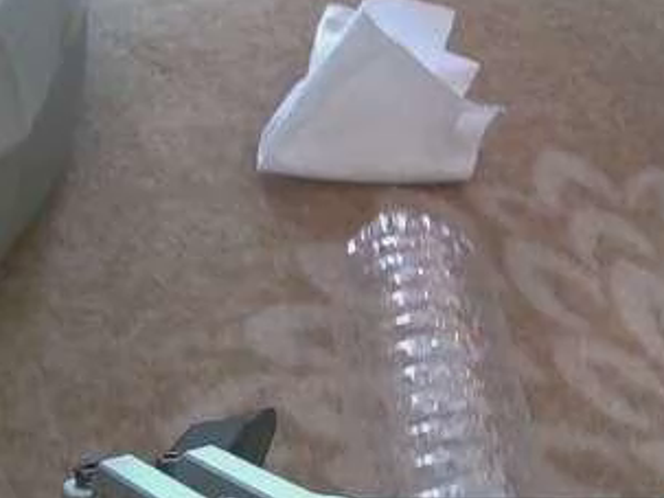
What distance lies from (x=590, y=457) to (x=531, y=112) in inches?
9.20

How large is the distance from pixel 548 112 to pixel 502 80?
0.134 feet

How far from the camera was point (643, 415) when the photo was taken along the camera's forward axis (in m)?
0.335

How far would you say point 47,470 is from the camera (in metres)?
0.314

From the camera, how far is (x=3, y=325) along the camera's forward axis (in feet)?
1.186

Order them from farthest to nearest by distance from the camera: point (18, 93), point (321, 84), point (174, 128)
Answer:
point (174, 128)
point (321, 84)
point (18, 93)

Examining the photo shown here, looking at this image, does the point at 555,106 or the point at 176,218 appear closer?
the point at 176,218

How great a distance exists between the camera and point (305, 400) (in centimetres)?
33.8

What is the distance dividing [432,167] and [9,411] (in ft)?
0.719

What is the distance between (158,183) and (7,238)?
0.085 m

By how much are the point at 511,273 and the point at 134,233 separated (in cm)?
17.3

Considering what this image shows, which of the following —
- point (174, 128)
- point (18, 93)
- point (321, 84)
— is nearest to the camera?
point (18, 93)

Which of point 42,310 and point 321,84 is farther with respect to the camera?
point 321,84

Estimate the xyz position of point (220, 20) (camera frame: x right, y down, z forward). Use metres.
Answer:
(-0.069, -0.144, 0.550)

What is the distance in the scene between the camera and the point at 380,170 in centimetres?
42.7

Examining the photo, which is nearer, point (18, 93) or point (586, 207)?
point (18, 93)

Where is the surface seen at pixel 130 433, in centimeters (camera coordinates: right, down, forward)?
(-7.2, 6.7, 32.6)

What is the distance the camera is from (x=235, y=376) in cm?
34.6

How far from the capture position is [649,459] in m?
0.320

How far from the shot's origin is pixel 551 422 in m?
0.333

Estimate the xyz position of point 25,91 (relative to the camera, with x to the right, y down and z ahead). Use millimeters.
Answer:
(-114, -60, 338)

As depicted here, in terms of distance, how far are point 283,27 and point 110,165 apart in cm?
16.7

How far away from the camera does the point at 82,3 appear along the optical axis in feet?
1.360
